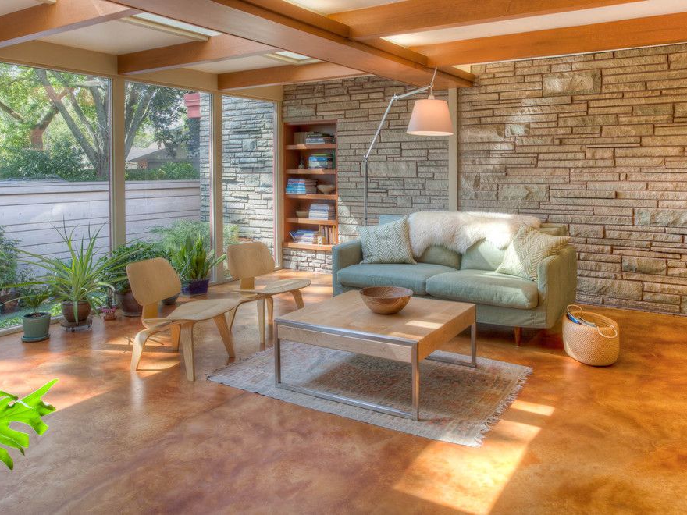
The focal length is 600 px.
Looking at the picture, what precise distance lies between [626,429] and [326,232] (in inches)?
187

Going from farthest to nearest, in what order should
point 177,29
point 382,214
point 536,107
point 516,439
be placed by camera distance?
1. point 382,214
2. point 536,107
3. point 177,29
4. point 516,439

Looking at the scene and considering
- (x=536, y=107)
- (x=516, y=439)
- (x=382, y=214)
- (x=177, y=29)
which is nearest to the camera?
(x=516, y=439)

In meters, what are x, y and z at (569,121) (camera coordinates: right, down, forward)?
(2.02, -1.22, 5.38)

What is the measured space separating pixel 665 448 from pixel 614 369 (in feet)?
3.60

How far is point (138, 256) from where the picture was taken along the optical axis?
520 cm

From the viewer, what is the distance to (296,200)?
7.51 meters

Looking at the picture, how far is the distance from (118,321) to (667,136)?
482 centimetres

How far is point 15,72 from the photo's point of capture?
4.56 metres

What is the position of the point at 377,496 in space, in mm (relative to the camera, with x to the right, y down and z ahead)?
(130, 917, 2316)

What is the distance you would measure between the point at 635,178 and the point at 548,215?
2.62ft

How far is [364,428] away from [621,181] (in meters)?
3.56

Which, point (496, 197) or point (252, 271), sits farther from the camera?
point (496, 197)

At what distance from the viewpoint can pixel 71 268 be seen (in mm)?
4719

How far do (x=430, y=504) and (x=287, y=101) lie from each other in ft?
18.8

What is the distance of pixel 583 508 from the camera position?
7.22 feet

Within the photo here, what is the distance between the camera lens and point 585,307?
5.38m

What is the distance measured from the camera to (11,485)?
2441mm

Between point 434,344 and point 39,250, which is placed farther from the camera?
point 39,250

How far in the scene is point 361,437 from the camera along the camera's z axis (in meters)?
2.84

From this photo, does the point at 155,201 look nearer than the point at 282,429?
No

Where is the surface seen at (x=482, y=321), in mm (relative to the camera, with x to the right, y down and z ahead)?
(1001, 457, 4326)

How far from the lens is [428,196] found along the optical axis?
6.25m
